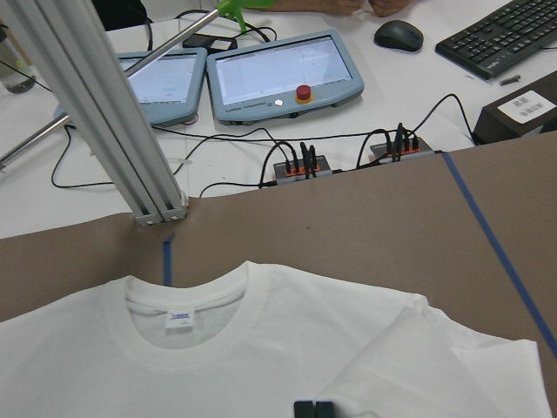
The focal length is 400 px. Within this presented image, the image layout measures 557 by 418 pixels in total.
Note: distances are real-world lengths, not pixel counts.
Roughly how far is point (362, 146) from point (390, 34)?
333mm

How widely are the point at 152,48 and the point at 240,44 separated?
0.220 meters

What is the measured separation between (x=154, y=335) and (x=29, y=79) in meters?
0.776

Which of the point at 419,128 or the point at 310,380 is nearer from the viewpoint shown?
the point at 310,380

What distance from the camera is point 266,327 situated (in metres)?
0.448

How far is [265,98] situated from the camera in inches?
30.87

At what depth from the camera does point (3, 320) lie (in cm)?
48.3

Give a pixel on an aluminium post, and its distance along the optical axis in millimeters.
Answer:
[113, 131], 417 millimeters

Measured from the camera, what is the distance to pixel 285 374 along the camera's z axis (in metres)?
0.418

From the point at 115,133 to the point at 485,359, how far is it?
421mm

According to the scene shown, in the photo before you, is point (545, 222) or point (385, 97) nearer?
point (545, 222)

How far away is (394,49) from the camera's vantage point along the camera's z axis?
89.2 centimetres

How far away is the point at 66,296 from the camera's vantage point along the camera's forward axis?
0.494 meters

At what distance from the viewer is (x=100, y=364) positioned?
1.449ft

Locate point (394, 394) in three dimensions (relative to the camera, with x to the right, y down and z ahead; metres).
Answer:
(0.080, 0.130, 0.280)

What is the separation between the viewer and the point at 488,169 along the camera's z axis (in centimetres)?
54.8

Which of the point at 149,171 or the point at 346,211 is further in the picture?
the point at 346,211

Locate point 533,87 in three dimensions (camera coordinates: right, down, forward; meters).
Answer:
(0.435, -0.206, 0.686)
